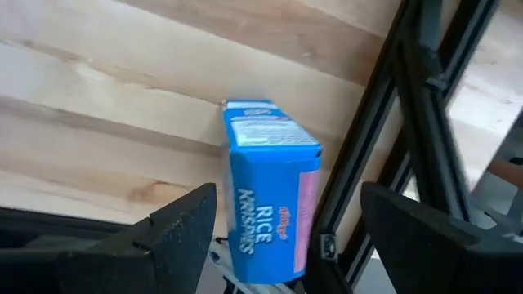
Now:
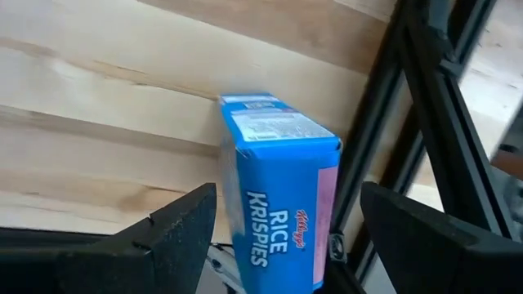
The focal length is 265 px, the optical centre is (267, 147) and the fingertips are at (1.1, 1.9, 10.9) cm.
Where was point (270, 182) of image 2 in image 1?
[258, 182]
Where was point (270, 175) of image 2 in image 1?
[258, 176]
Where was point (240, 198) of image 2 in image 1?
[233, 194]
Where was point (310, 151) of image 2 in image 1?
[293, 156]
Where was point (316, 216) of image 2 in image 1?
[297, 212]
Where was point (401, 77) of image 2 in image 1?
[395, 90]
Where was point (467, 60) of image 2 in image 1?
[459, 76]
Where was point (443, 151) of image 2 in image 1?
[424, 161]
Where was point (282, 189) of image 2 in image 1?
[268, 188]
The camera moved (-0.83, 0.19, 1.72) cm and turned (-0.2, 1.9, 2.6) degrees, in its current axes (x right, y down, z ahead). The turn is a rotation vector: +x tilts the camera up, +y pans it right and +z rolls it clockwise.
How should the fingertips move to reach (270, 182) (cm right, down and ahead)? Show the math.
Match in image 1: (258, 182)
Lens distortion: small
With the camera's turn undone = (258, 182) rotated by (0.2, -1.9, -2.6) degrees = (251, 182)
Shift in x = 251 − 270 = -19 px
Pixels from centre = 251 − 267 = -16 px
Depth = (focal length × move right − pixels from centre × move ahead) / shift = (265 × (-0.83) − (-16) × 1.72) / (-19) = (-219.95 − (-27.52)) / (-19) = -192.43 / (-19) = 10.1 cm
Right of the camera = (x − centre x) × depth / focal length = (270 − 267) × 10.1 / 265 = 0.1 cm
Down from the camera = (y − centre y) × depth / focal length = (182 − 147) × 10.1 / 265 = 1.3 cm
From the fingertips = (right, down, depth) − fingertips = (0.1, 1.3, 10.1) − (1.1, 1.9, 10.9) = (-1.0, -0.6, -0.8) cm
Is that point where the fingertips would close? yes
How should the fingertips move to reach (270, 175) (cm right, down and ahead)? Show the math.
Match in image 1: (258, 176)
Lens distortion: small
With the camera's turn undone = (258, 176) rotated by (0.2, -1.9, -2.6) degrees = (251, 176)
Shift in x = 251 − 270 = -19 px
Pixels from centre = 251 − 267 = -16 px
Depth = (focal length × move right − pixels from centre × move ahead) / shift = (265 × (-0.83) − (-16) × 1.72) / (-19) = (-219.95 − (-27.52)) / (-19) = -192.43 / (-19) = 10.1 cm
Right of the camera = (x − centre x) × depth / focal length = (270 − 267) × 10.1 / 265 = 0.1 cm
Down from the camera = (y − centre y) × depth / focal length = (175 − 147) × 10.1 / 265 = 1.1 cm
From the fingertips = (right, down, depth) − fingertips = (0.1, 1.1, 10.1) − (1.1, 1.9, 10.9) = (-1.0, -0.8, -0.8) cm
Is that point where the fingertips would close? yes
